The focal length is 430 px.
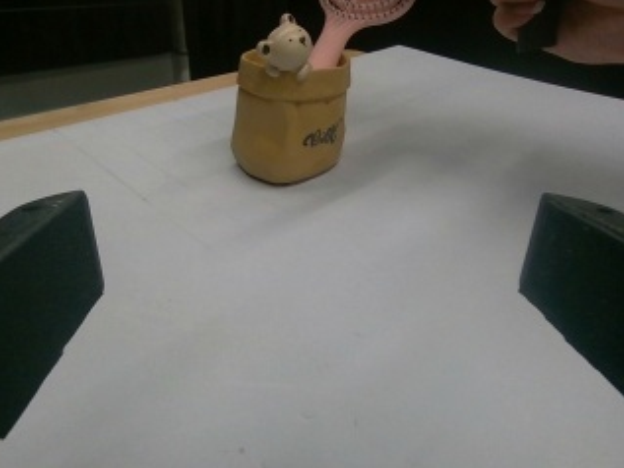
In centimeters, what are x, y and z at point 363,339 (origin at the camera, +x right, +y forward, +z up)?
(2.3, 19.3, -4.7)

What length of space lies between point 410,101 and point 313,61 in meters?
0.210

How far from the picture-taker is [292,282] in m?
0.219

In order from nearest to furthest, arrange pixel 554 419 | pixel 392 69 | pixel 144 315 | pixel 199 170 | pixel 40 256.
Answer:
1. pixel 40 256
2. pixel 554 419
3. pixel 144 315
4. pixel 199 170
5. pixel 392 69

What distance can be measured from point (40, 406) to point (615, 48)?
1.201 ft

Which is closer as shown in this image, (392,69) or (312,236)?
(312,236)

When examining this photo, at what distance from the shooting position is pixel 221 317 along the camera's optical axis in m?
0.195

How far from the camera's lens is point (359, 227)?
266mm

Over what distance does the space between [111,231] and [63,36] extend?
1.535m

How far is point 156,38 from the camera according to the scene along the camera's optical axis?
1.609 m

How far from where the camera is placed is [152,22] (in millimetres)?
1575

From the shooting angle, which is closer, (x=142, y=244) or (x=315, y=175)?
(x=142, y=244)

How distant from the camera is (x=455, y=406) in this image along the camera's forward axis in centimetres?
17.0

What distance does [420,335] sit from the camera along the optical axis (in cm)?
19.9

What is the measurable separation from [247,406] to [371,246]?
12.2 cm

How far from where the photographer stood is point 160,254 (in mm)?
227

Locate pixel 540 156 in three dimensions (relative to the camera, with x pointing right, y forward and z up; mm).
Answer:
(198, 380, 68)

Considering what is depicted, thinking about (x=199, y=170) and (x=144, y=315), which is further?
(x=199, y=170)

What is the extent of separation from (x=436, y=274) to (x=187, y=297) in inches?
5.17

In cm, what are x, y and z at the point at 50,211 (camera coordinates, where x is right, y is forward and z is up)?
(-4.7, 7.3, 0.4)

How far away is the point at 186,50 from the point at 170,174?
1608 mm

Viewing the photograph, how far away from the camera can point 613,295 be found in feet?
0.235

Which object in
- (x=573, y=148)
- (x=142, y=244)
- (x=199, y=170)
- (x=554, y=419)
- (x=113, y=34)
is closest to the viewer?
(x=554, y=419)
